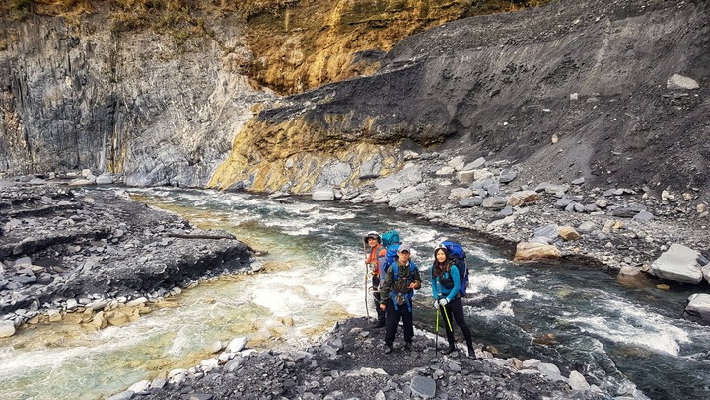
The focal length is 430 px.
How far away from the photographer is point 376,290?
773 cm

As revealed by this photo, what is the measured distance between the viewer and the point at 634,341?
25.8ft

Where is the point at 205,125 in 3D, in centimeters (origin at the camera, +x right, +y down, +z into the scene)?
(-1117, -553, 3203)

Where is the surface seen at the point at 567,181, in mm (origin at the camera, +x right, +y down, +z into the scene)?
(8249, -727, 16625)

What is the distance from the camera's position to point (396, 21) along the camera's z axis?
1198 inches

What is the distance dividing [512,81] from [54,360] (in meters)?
22.7

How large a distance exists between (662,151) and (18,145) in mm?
46480

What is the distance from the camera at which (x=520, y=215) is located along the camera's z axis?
15.1m

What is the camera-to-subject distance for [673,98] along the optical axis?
16.4 meters

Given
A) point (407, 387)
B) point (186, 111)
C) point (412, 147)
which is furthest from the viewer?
point (186, 111)

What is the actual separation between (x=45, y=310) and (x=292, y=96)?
21.5m

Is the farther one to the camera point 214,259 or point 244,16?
point 244,16

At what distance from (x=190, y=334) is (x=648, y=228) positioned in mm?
12546

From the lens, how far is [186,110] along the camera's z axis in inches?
1323

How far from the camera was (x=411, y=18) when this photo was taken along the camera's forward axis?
30.4 meters

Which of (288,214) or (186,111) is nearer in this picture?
(288,214)

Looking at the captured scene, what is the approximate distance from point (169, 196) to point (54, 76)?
66.8 ft

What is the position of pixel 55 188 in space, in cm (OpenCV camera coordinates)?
(-1122, -44, 1606)

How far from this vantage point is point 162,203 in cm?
2347

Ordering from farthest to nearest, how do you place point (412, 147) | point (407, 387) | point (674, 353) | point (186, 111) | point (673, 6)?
point (186, 111), point (412, 147), point (673, 6), point (674, 353), point (407, 387)

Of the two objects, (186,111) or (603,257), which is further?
(186,111)

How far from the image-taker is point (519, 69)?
2298 cm

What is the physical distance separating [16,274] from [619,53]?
2348cm
